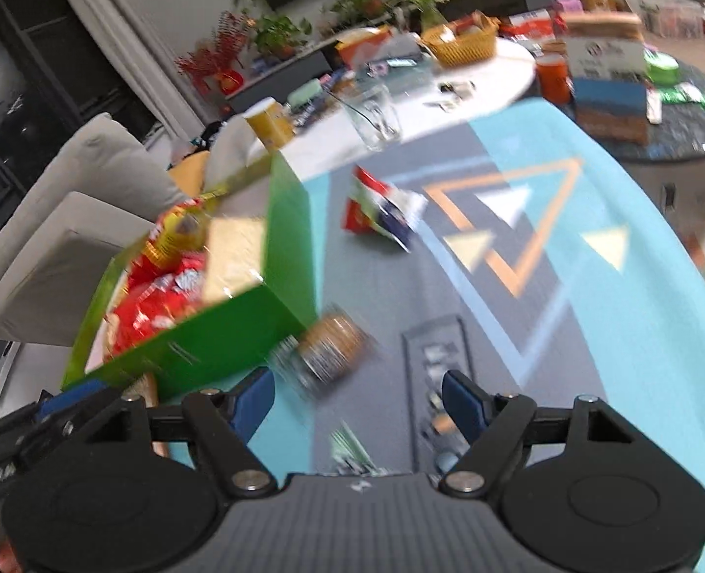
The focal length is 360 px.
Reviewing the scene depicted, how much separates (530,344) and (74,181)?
62.5 cm

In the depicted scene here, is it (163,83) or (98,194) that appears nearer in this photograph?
(98,194)

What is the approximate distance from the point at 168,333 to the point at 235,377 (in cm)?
6.4

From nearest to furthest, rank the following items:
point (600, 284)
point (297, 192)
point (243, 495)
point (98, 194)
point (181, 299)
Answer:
point (243, 495), point (600, 284), point (181, 299), point (297, 192), point (98, 194)

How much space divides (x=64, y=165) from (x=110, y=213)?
0.421 feet

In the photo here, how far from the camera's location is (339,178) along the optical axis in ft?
1.258

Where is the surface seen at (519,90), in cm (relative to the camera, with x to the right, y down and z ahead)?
(30.1, -35.7, 54.1)

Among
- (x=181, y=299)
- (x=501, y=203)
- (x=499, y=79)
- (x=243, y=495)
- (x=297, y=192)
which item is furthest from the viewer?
(x=499, y=79)

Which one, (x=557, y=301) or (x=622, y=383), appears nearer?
(x=622, y=383)

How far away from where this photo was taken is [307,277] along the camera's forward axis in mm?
277

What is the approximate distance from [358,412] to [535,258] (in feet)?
0.475

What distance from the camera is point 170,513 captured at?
1.67 inches

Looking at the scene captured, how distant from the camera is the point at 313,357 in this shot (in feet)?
0.686

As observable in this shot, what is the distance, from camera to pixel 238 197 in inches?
14.86

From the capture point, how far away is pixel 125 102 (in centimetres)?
166.4

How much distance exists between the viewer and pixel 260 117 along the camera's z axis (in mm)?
755

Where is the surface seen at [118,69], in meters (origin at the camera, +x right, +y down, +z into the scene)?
(-1.372, -1.267, 1.514)

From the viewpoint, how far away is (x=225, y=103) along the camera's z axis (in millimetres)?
2055

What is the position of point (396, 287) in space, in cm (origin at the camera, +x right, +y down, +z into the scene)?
(3.0, 0.0, 24.9)

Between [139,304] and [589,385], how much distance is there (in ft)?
1.154

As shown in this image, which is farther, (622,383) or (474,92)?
(474,92)

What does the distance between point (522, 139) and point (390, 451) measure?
0.285m

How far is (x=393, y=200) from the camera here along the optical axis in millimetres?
267
